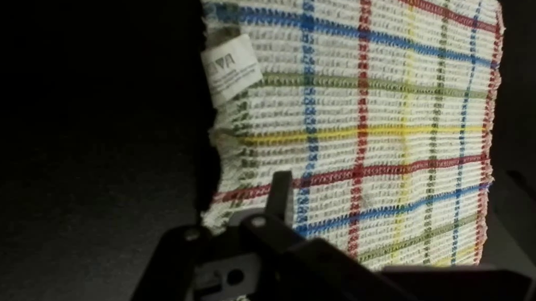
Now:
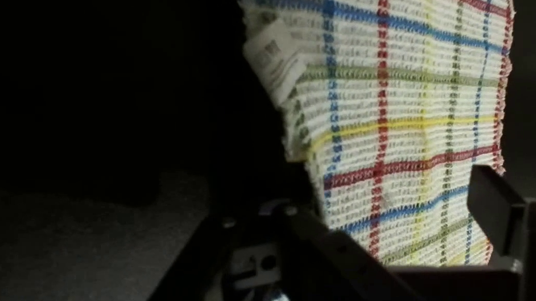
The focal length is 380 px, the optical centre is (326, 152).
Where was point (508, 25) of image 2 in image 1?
[497, 40]
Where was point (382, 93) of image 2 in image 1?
[362, 101]
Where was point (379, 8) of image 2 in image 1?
[360, 23]
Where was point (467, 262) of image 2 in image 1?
[453, 265]
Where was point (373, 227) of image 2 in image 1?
[352, 225]
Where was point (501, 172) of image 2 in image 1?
[490, 180]
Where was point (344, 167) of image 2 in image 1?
[322, 167]
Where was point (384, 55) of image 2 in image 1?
[365, 66]
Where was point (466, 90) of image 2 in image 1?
[451, 100]
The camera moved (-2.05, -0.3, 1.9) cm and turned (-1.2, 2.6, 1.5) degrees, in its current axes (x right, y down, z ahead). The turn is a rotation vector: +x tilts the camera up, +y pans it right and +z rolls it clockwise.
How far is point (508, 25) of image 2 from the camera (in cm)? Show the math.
In image 1: (497, 40)
Lens distortion: small
Without the rotation = (497, 40) rotated by (1.2, -2.6, -1.5) degrees = (475, 29)
Parallax in x = 475 − 508 = -33 px
Pixels from centre = 475 − 326 = 149 px
Depth = (focal length × move right − pixels from centre × move ahead) / parallax = (380 × (-2.05) − 149 × 1.9) / (-33) = (-779 − 283.1) / (-33) = -1062.1 / (-33) = 32.2 cm
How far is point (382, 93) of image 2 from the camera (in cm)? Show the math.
In image 1: (362, 101)
Lens distortion: small
Without the rotation = (362, 101) rotated by (1.2, -2.6, -1.5) degrees = (343, 92)
Parallax in x = 343 − 382 = -39 px
Pixels from centre = 343 − 326 = 17 px
Depth = (focal length × move right − pixels from centre × move ahead) / parallax = (380 × (-2.05) − 17 × 1.9) / (-39) = (-779 − 32.3) / (-39) = -811.3 / (-39) = 20.8 cm
